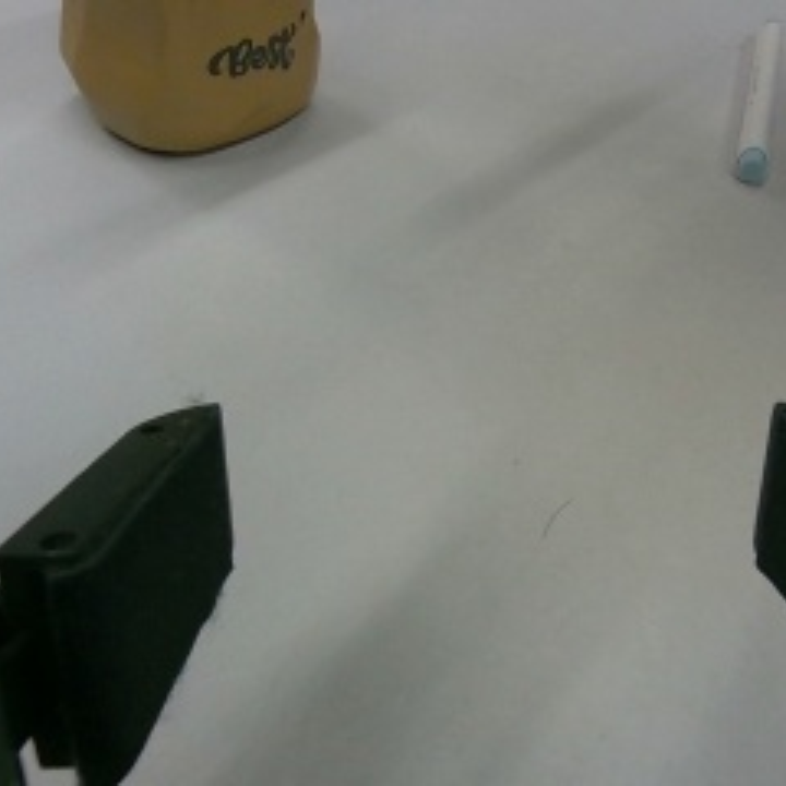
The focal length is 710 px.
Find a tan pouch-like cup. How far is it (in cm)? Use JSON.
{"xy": [194, 70], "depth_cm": 21.4}
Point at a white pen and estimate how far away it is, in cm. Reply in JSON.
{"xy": [754, 155], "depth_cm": 27.8}
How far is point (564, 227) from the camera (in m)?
0.248
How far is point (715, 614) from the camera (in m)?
0.164
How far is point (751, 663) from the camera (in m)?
0.158
